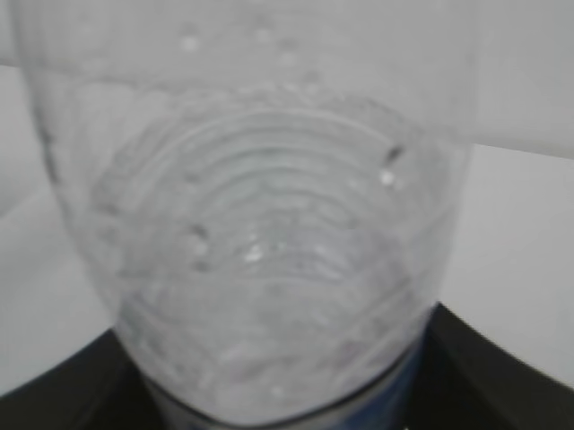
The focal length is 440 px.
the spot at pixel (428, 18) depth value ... 34.6 cm
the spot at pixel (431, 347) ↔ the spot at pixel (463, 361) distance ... 1.2 cm
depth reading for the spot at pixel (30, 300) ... 30.6 cm
